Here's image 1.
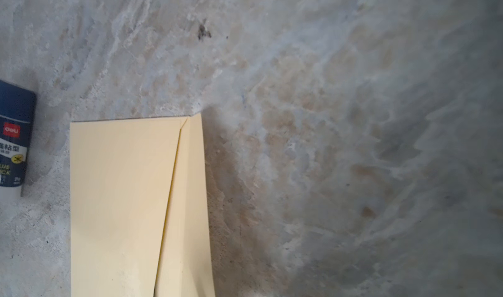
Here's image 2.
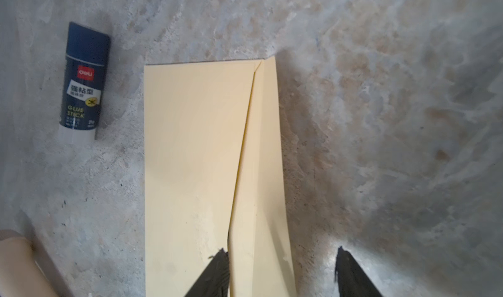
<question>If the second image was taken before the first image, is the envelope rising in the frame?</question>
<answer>no</answer>
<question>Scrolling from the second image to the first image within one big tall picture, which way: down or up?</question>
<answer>up</answer>
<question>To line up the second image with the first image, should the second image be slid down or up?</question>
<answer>down</answer>
